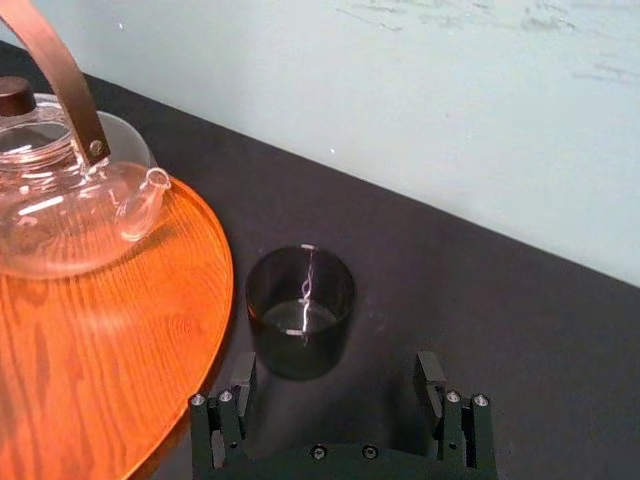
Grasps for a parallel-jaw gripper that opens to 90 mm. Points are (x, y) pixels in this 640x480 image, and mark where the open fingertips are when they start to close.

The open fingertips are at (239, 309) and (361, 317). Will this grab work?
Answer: Yes

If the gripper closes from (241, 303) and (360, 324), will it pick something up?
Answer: Yes

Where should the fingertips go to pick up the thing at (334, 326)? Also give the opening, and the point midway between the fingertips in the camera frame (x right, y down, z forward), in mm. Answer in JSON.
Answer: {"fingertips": [[231, 311], [367, 316]], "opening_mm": 86, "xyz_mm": [-14, 43, 249]}

